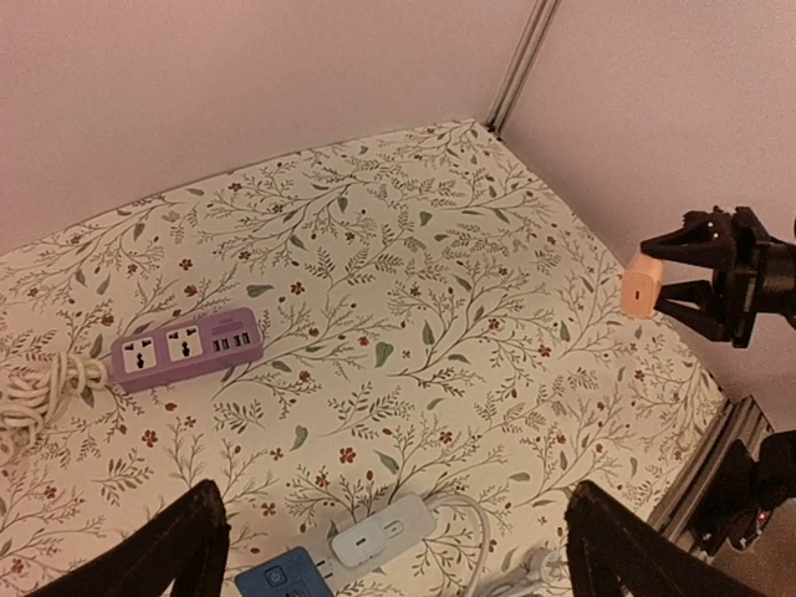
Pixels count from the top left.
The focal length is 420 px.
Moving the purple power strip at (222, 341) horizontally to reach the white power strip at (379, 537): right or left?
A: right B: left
A
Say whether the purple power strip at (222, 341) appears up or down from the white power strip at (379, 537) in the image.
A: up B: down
A
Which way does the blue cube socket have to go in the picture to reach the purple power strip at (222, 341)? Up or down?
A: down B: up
B
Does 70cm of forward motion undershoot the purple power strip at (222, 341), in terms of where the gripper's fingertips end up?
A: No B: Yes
A
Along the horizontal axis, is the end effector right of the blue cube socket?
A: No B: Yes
B
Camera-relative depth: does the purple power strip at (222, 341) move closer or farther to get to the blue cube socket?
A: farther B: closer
B
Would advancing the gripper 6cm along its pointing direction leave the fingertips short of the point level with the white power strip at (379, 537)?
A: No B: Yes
B
